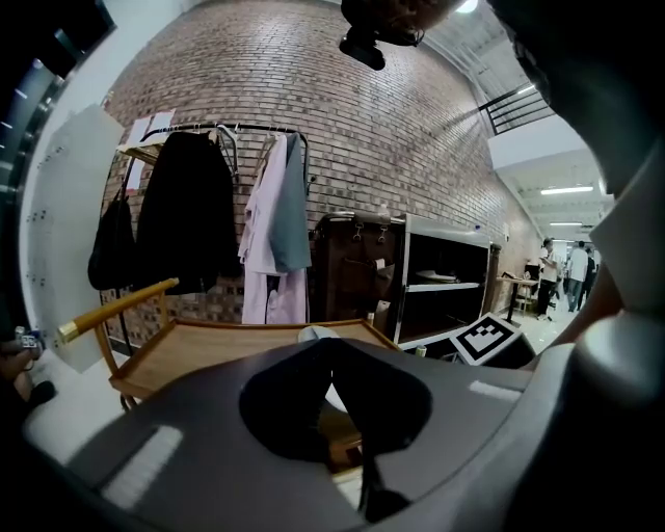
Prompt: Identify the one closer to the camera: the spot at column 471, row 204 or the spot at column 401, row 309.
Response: the spot at column 401, row 309

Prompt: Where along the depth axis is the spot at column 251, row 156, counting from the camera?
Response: 76.8cm

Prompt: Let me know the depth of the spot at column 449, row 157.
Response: 125.7cm

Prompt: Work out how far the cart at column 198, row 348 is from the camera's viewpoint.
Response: 28.3cm

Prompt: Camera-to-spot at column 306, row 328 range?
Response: 45.5cm

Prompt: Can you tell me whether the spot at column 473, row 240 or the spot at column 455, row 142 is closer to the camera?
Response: the spot at column 473, row 240

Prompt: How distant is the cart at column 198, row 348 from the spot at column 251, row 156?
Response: 98.5cm

